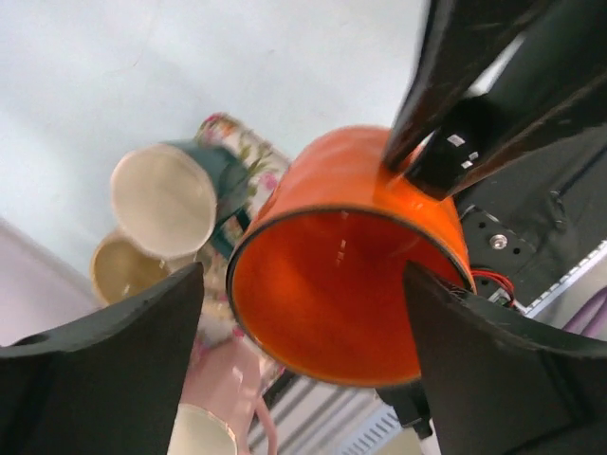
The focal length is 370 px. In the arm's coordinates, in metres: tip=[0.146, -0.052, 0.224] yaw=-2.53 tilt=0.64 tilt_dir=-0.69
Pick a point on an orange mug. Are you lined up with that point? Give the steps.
Orange mug: pixel (321, 258)
Spot straight below the gripper: (318, 243)
Error right in the picture: about 0.001 m
Error up in the picture: about -0.008 m
Picture right, in the arm's axes = (cos(yaw), sin(yaw)) = (cos(-2.53), sin(-2.53)) = (-0.819, -0.574)
Picture up, in the arm's axes = (-sin(yaw), cos(yaw)) = (0.574, -0.819)
Move = error right * picture right + error up * picture up = 0.001 * (-0.819, -0.574) + (-0.008) * (0.574, -0.819) = (-0.005, 0.006) m
Target = tip + move = (0.146, -0.052) + (-0.005, 0.006) = (0.141, -0.046) m
Length of the move = sqrt((-0.005)^2 + 0.006^2) = 0.008 m
Lined up (within 0.02 m)? 0.008 < 0.02, so yes
